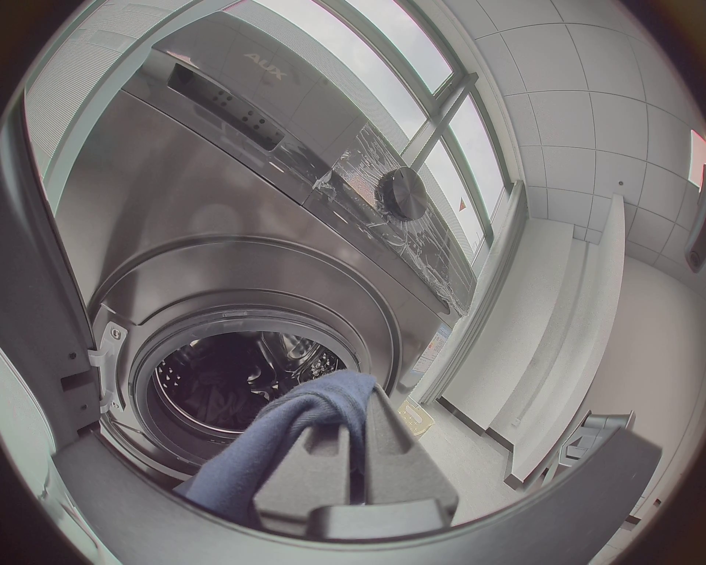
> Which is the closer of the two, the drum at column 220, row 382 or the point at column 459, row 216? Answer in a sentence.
The drum at column 220, row 382 is nearer the lens.
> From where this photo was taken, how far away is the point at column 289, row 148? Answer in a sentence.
The camera is 13.1 cm from the point at column 289, row 148.
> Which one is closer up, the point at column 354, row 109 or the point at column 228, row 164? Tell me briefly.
Closer: the point at column 228, row 164
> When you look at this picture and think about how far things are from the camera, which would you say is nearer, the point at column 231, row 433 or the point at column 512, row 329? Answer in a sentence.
That's the point at column 231, row 433.
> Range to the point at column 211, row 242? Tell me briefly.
13.1 cm or so.
